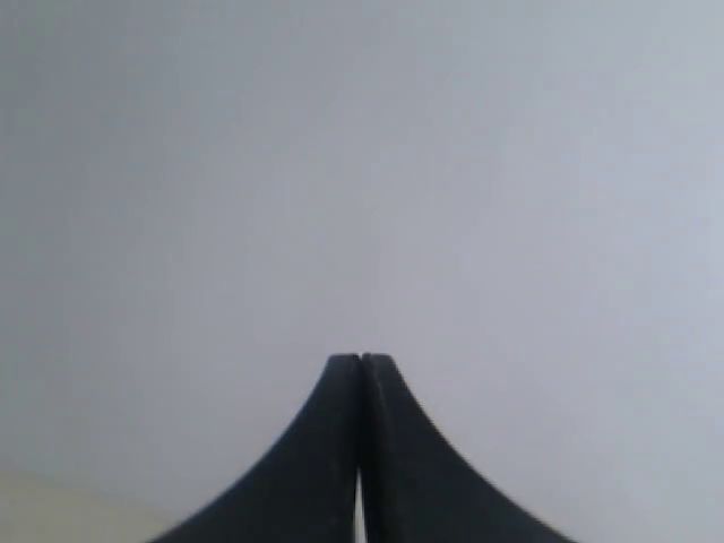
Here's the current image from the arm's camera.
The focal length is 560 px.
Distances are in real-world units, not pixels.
Find the distance between pixel (x=591, y=118) and pixel (x=125, y=506). Roughly is fine.
About 67 centimeters
What distance separates pixel (x=188, y=411) from pixel (x=78, y=290)? Roughly is fine.
About 18 centimeters
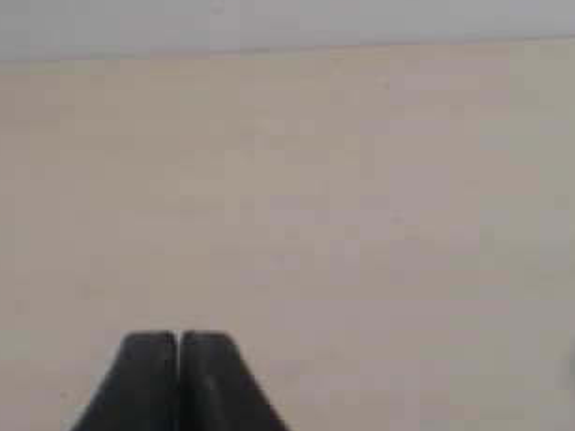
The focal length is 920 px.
Find the distance between pixel (x=105, y=340) and pixel (x=426, y=328). Roughly is fine.
About 14 centimeters
What distance separates pixel (x=356, y=186) from pixel (x=353, y=315)? Roughly is fine.
About 11 centimeters
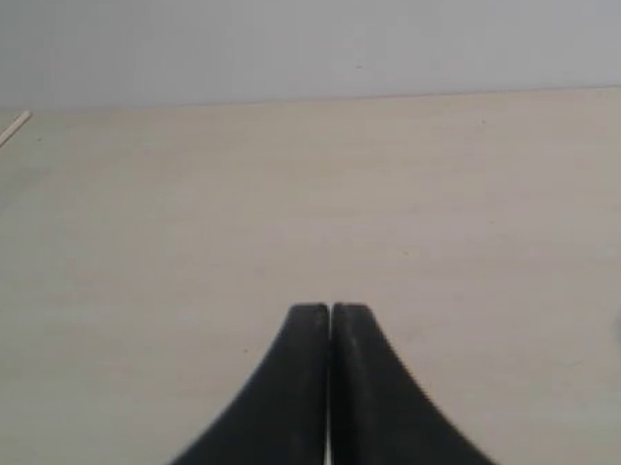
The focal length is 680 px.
Find the distance between pixel (x=549, y=50) and pixel (x=523, y=253). Roughly is fine.
About 27 centimeters
What distance separates pixel (x=163, y=66) from pixel (x=514, y=424)? Roughly is fine.
About 49 centimeters
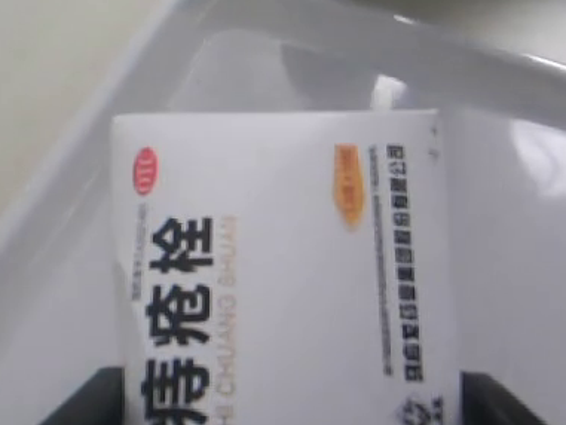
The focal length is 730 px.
Find the distance between pixel (x=482, y=187) and pixel (x=409, y=104). Roughly is fine.
About 4 centimeters
What distance separates pixel (x=57, y=320) from pixel (x=302, y=406)? Roughly is fine.
About 12 centimeters
